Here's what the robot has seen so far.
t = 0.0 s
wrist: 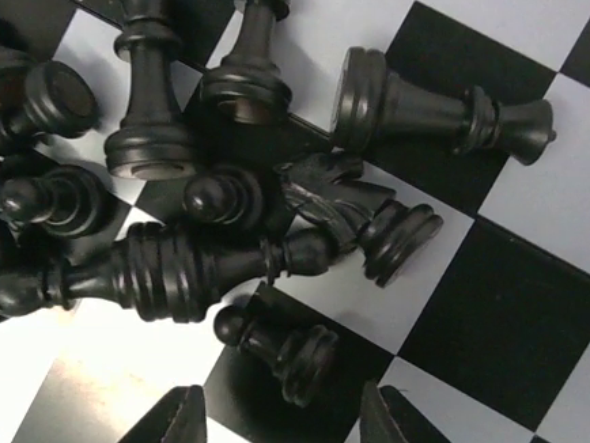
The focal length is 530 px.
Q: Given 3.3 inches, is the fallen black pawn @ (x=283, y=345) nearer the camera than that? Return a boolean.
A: False
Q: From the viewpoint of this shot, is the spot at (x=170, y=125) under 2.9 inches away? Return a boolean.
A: False
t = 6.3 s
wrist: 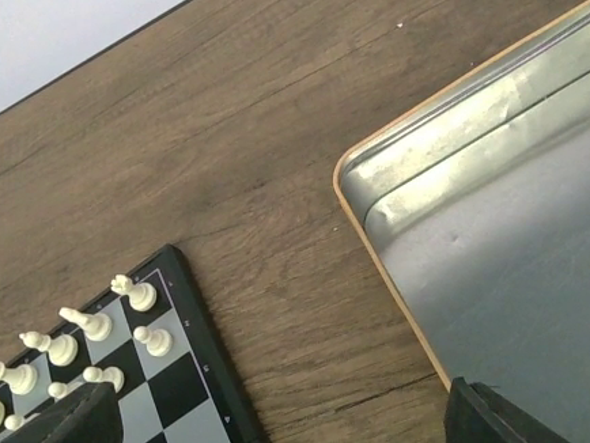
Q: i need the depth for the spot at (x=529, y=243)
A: 10.6 inches
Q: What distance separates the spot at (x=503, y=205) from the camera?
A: 11.1 inches
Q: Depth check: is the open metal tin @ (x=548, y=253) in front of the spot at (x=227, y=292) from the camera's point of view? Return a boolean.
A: True
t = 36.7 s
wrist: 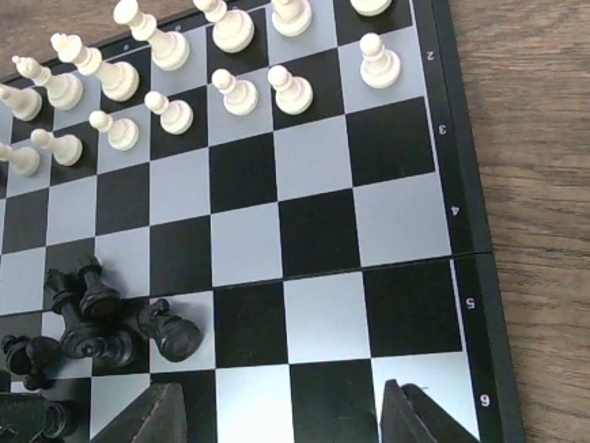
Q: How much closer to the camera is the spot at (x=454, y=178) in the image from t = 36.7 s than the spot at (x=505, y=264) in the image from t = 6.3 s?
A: 2.9 inches
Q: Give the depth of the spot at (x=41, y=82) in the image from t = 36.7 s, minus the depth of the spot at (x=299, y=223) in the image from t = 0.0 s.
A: 5.8 inches
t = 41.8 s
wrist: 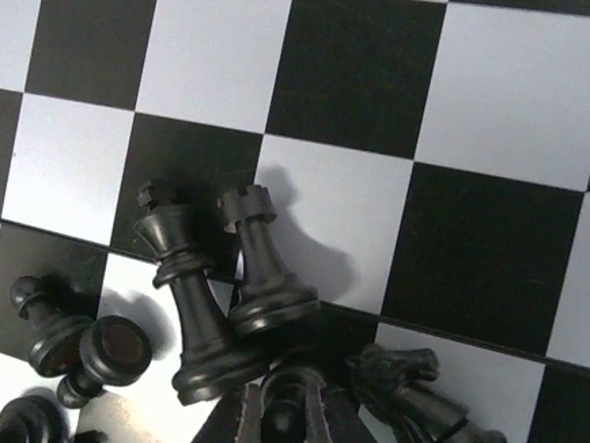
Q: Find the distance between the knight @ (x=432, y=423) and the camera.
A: 3.7 inches
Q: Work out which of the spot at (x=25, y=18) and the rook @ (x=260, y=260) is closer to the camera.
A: The rook @ (x=260, y=260)
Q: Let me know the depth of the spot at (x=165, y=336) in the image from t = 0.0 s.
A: 4.4 inches
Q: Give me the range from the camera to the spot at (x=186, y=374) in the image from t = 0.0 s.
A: 4.4 inches
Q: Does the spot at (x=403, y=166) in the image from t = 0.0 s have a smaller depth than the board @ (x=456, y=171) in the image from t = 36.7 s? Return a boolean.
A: True
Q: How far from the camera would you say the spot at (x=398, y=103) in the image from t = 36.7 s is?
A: 8.2 inches
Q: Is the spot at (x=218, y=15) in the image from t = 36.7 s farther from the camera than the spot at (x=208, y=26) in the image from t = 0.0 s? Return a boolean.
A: True
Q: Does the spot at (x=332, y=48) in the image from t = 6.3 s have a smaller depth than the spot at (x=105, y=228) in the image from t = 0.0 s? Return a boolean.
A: False
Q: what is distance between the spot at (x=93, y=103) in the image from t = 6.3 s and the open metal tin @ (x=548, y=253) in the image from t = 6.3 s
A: 15.9 inches
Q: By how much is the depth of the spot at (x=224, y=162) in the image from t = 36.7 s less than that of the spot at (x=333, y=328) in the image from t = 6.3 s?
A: 2.3 inches
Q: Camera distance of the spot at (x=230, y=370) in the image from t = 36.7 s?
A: 8.2 inches
